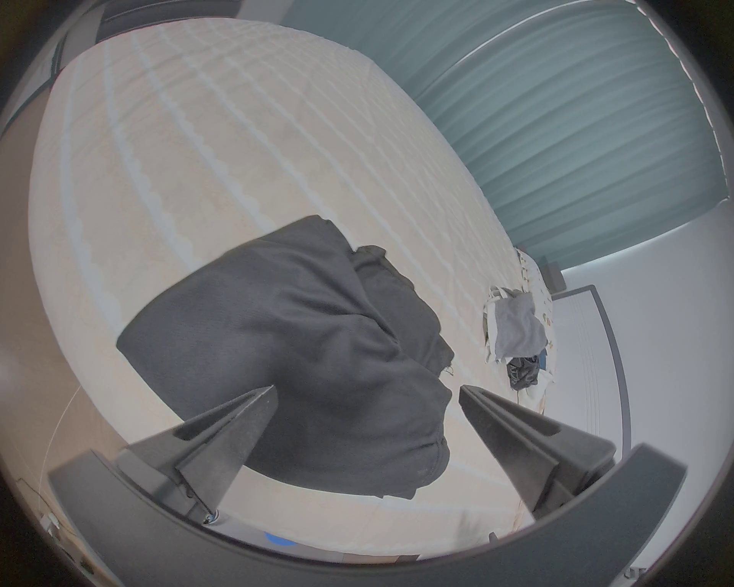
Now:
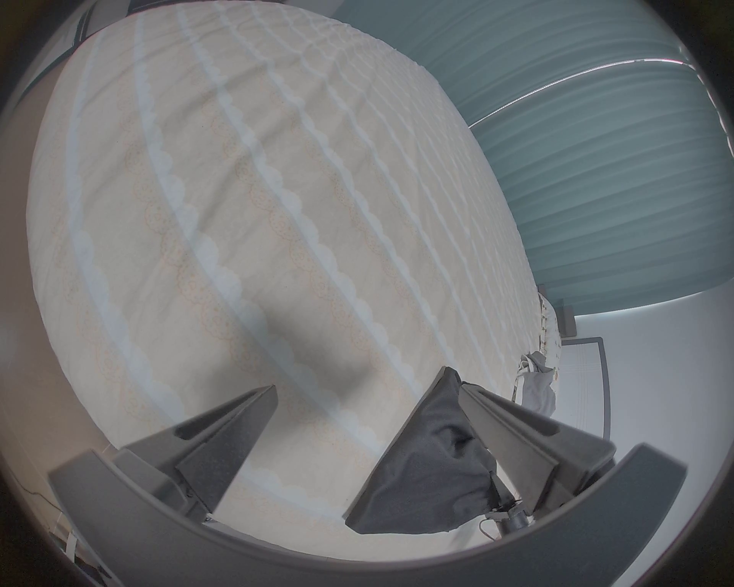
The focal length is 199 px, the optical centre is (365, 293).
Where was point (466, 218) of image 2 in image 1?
[372, 131]
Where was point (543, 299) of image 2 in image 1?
[520, 253]
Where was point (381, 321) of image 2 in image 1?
[224, 157]
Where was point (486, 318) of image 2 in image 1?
[405, 211]
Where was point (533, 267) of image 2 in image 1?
[507, 227]
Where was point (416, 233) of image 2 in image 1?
[286, 120]
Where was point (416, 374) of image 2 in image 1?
[263, 207]
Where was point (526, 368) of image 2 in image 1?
[498, 296]
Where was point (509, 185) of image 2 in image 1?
[465, 148]
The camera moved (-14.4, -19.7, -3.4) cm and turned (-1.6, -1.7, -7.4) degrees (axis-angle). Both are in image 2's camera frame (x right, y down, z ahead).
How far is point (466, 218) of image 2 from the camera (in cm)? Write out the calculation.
In image 1: (372, 131)
Lens distortion: too large to triangulate
Estimated depth ≈ 38.4 cm
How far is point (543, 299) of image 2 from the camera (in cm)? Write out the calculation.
In image 1: (520, 253)
Lens distortion: too large to triangulate
Estimated depth ≈ 108.3 cm
